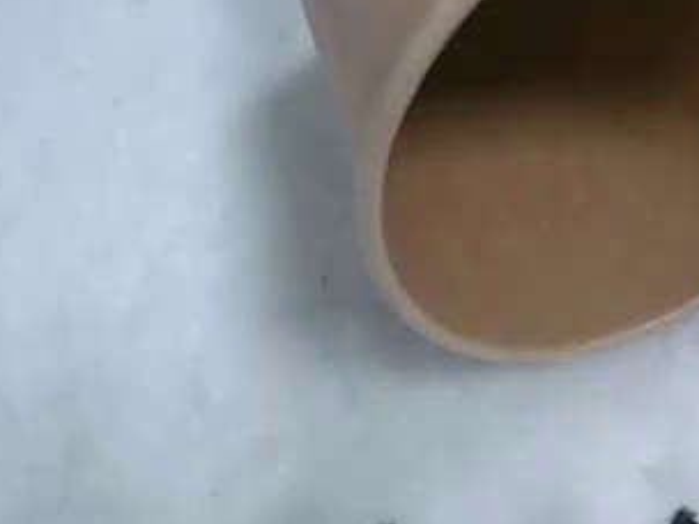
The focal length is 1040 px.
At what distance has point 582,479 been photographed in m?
0.149

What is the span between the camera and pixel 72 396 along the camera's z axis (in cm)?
18.9

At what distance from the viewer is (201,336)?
0.184m

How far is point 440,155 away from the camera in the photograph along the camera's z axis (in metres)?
0.178

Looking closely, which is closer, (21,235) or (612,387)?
(612,387)

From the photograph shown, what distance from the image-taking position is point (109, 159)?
21.0cm

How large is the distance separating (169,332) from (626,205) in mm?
82

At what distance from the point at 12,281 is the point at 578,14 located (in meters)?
0.116

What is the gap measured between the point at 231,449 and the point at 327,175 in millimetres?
52

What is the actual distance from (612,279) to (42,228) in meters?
0.111

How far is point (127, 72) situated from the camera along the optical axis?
0.218m

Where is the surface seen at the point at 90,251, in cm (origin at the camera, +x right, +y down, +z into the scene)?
(-4.8, -0.2, 20.2)

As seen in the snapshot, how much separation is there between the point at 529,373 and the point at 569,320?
0.40 inches

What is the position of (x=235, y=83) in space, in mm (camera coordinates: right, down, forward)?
(-21, -34, 206)

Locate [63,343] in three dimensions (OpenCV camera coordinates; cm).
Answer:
(-5.2, 1.5, 19.5)

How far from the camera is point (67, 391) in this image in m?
0.190

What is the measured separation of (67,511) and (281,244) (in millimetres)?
58

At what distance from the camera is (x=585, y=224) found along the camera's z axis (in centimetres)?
16.6

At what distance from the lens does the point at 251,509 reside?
167 millimetres
